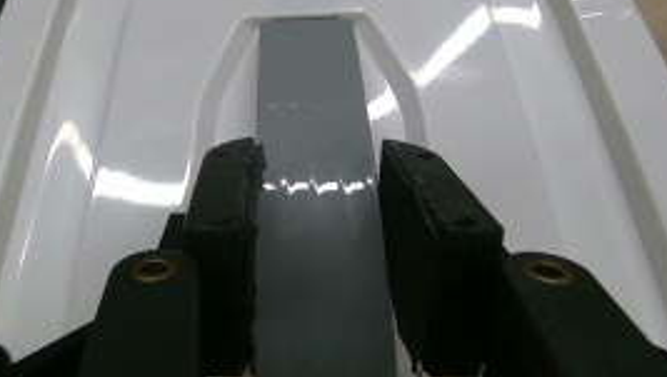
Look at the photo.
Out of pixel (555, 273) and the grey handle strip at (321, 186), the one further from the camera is the grey handle strip at (321, 186).
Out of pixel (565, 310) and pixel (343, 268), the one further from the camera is pixel (343, 268).
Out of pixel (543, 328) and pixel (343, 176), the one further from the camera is pixel (343, 176).
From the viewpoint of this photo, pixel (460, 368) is 8.3 centimeters away.
